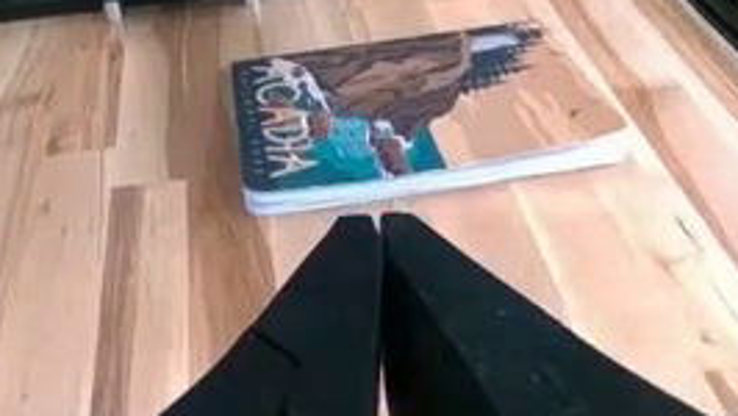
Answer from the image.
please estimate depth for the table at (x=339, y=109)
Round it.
55cm
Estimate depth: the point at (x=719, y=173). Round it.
51cm
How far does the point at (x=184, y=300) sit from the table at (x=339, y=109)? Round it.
16cm
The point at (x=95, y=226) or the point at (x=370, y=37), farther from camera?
the point at (x=370, y=37)
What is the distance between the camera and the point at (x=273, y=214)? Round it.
49cm
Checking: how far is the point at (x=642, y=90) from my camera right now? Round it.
57cm
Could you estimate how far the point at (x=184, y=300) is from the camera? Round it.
45cm
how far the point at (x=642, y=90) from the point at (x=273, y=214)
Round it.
24cm
